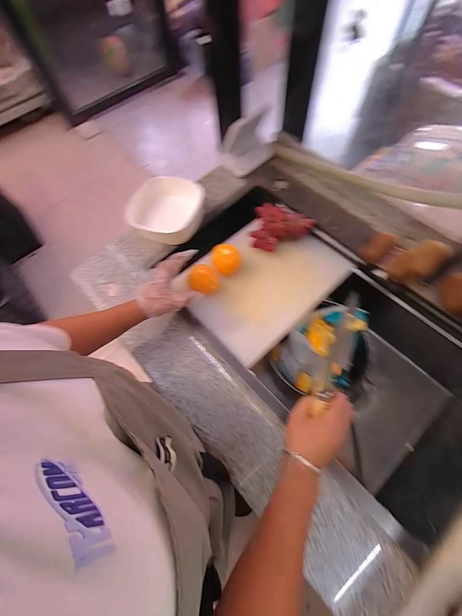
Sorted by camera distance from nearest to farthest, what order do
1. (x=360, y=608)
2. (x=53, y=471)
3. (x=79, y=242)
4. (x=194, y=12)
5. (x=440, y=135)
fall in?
(x=53, y=471), (x=360, y=608), (x=440, y=135), (x=79, y=242), (x=194, y=12)

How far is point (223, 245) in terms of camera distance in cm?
60.3

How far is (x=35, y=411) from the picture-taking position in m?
0.20

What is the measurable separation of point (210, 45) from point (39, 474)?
2607mm

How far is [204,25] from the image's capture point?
1825mm

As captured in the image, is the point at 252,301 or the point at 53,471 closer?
the point at 53,471

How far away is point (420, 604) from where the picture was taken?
373mm

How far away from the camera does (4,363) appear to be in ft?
0.69

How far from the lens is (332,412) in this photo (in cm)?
35.5

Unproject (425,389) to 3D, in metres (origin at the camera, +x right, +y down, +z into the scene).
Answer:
(0.459, 0.191, 0.639)

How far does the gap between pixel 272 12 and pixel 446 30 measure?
1.04m

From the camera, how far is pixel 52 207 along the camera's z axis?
1748 millimetres

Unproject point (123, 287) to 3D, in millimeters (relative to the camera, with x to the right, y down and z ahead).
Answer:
(-244, -47, 619)

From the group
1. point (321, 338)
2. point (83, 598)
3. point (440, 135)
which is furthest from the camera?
point (440, 135)

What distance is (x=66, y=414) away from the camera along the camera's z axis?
20.8cm

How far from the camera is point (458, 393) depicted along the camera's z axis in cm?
63.5

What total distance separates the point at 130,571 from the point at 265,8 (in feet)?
7.80

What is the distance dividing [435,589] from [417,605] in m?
0.03

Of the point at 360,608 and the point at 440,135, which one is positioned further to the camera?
the point at 440,135

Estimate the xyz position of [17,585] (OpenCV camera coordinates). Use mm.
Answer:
(-109, 142, 139)

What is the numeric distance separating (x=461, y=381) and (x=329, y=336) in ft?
1.06

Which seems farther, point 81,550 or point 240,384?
point 240,384

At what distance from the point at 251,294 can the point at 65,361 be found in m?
0.41
